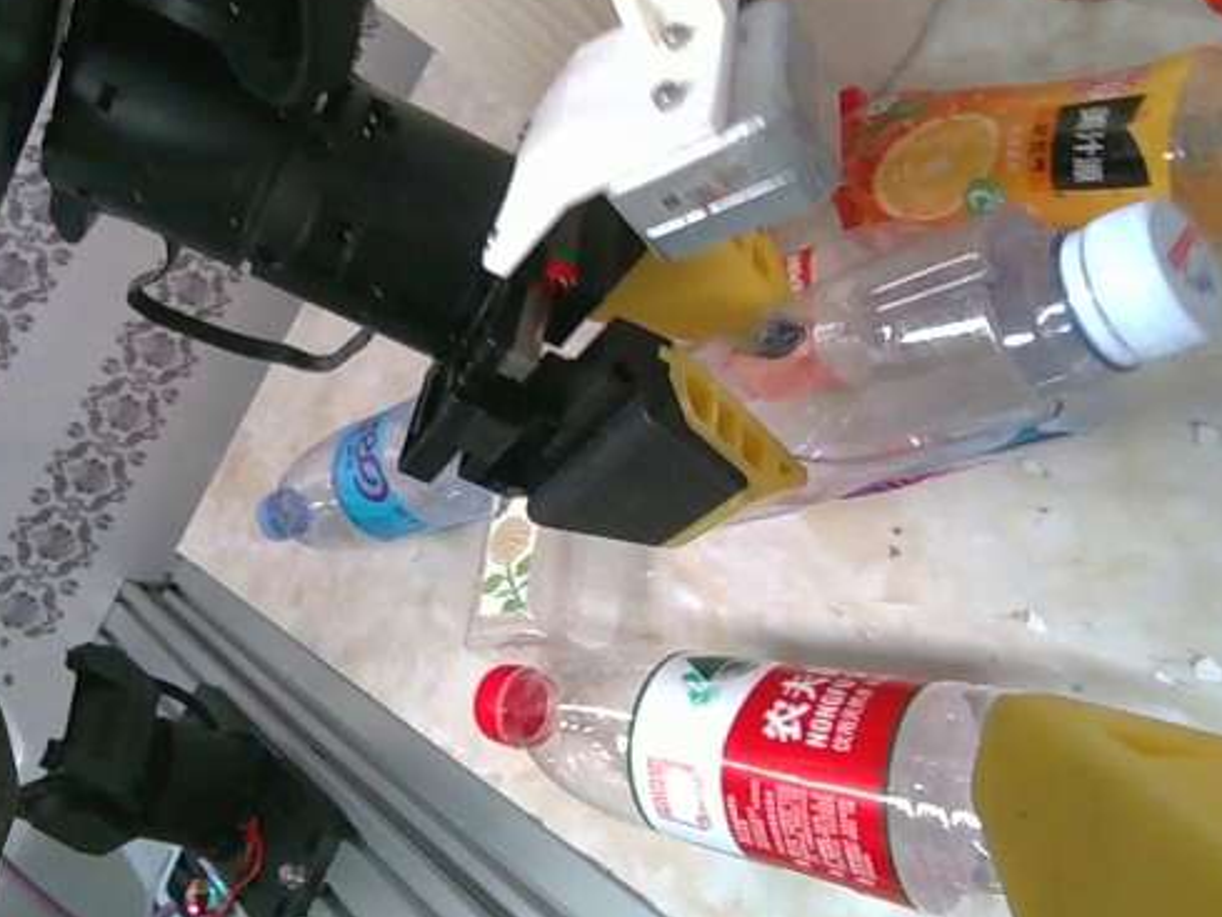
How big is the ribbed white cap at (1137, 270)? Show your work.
Actual size ≈ 3.1 cm
Edge pixels: (1118, 212), (1166, 356)
Size in pixels = √((1166 − 1118)² + (356 − 212)²) = 152 px
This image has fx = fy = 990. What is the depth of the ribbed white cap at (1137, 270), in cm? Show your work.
Distance from the camera = focal length × actual size / size in pixels = 990 × 3.1 / 152 = 20.2 cm
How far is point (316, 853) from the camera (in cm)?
49.4
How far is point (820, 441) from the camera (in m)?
0.27
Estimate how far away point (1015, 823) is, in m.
0.09
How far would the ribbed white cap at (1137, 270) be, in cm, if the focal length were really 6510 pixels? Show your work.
Distance from the camera = focal length × actual size / size in pixels = 6510 × 3.1 / 152 = 132.8 cm
